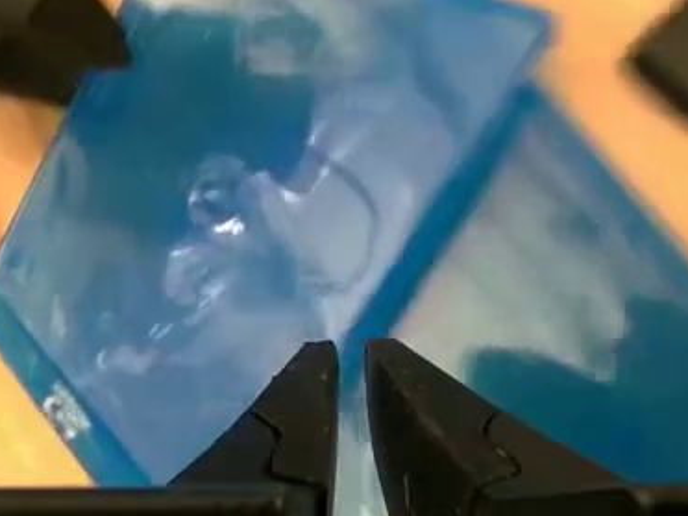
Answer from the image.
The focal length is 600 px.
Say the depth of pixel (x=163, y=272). 207 mm.
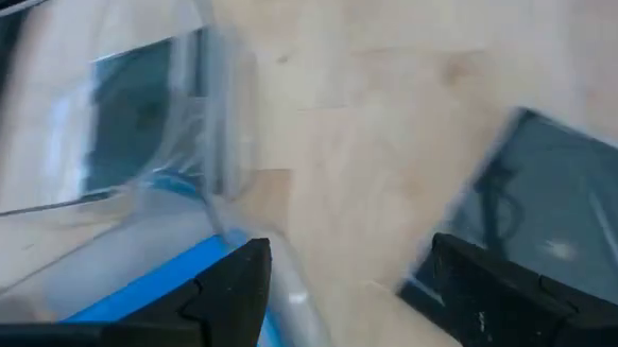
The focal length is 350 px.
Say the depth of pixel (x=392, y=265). 216 mm.
